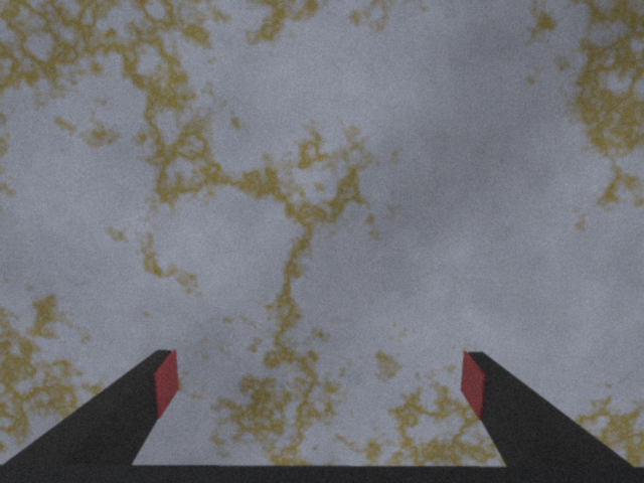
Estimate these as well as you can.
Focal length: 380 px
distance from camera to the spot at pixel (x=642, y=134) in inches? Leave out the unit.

8.5

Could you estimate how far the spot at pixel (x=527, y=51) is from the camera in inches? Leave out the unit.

8.1

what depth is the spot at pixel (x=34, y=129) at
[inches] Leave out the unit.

8.5

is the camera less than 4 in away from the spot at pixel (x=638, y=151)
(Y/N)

N

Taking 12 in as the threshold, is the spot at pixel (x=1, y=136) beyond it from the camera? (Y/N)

N

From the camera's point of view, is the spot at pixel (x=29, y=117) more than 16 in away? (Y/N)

N

